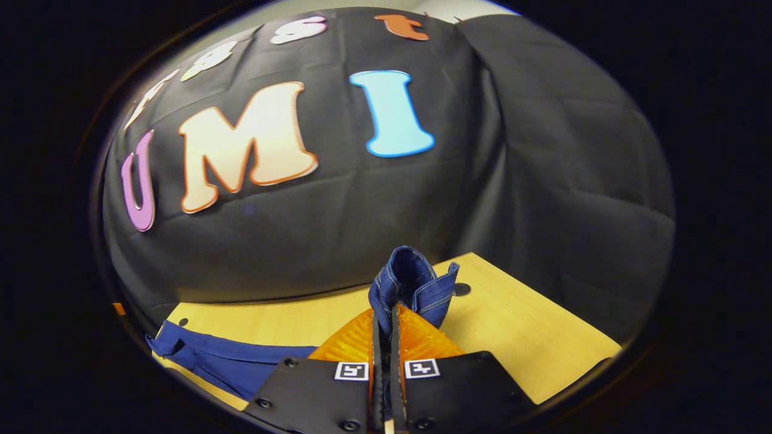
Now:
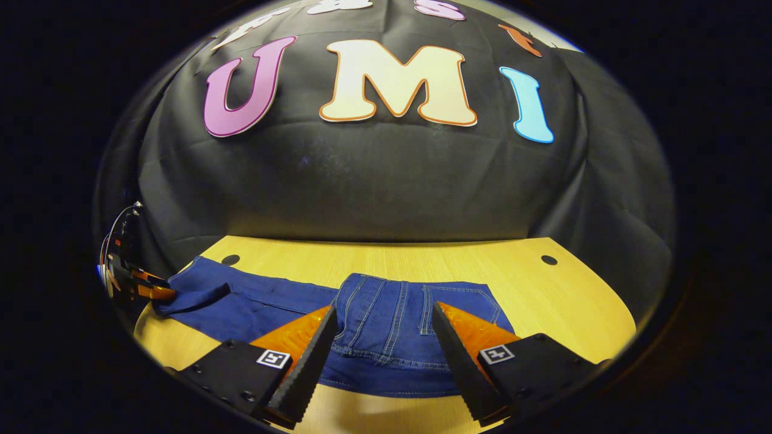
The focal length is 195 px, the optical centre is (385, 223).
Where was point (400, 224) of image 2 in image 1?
[281, 285]
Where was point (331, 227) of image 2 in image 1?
[235, 293]
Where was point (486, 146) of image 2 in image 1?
[336, 188]
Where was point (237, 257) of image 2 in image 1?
[186, 320]
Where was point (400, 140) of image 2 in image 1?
[245, 215]
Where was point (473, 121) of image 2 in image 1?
[312, 165]
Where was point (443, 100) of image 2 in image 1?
[274, 154]
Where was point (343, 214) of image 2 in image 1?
[236, 283]
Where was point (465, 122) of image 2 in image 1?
[302, 171]
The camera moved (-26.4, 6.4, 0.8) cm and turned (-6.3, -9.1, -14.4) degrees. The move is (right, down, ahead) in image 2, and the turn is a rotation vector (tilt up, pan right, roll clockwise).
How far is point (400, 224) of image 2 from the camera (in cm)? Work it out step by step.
Match in image 1: (281, 285)
Lens distortion: too large to triangulate
Depth by eye ~ 47.4 cm
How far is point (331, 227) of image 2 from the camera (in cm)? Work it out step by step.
Match in image 1: (235, 293)
Lens distortion: too large to triangulate
Depth by eye ~ 46.7 cm
